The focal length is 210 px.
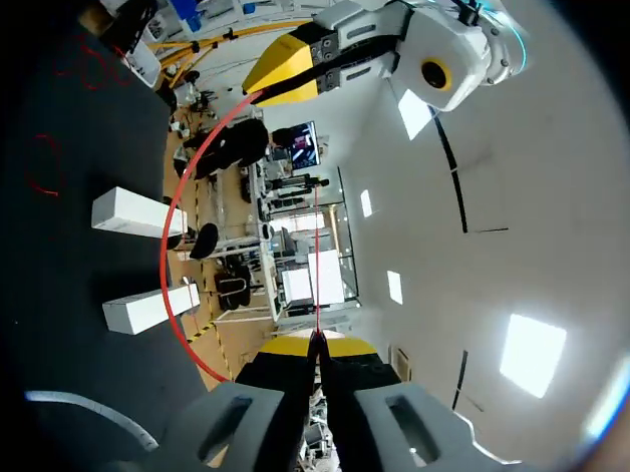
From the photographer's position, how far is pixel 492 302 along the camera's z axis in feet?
4.161

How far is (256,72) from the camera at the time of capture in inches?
3.95

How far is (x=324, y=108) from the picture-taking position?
319.0 centimetres

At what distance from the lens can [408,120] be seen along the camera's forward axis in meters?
2.197

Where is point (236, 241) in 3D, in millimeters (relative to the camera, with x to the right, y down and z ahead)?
(-789, 48, 2019)

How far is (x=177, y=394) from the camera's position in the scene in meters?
0.386

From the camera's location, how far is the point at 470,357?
1466mm

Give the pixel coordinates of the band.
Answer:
(164,246)

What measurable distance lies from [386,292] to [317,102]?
3.880 m

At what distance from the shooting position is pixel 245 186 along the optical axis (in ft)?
13.239

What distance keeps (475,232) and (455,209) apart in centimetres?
34.5

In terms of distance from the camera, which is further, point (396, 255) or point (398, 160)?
point (396, 255)

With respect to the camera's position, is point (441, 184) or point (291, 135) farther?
point (441, 184)

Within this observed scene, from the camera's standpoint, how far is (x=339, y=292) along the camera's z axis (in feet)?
7.600

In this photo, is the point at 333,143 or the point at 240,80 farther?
the point at 333,143

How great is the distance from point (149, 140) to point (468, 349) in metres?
2.790

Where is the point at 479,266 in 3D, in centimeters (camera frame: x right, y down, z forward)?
(147.0, 26.2, 146.5)

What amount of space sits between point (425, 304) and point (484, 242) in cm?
147.9
